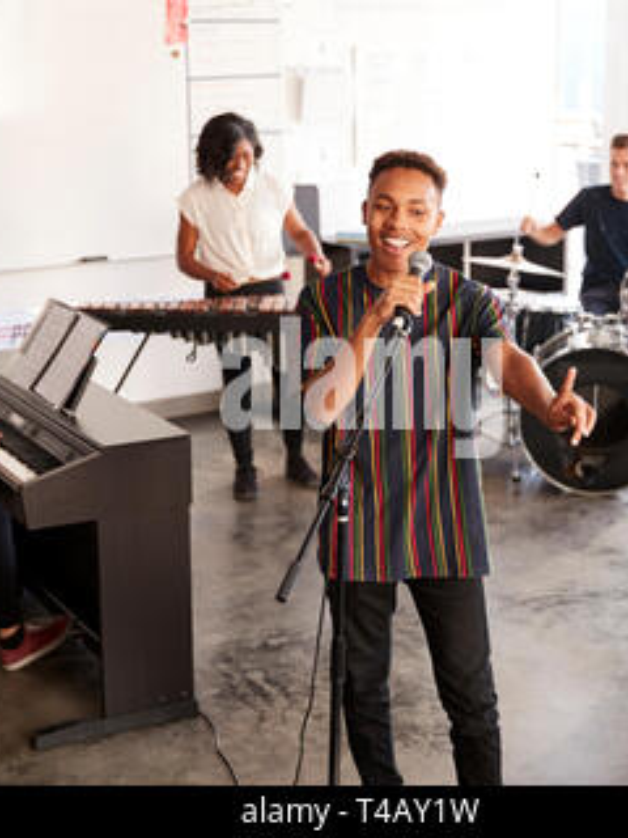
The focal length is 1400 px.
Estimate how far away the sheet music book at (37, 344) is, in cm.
415.2
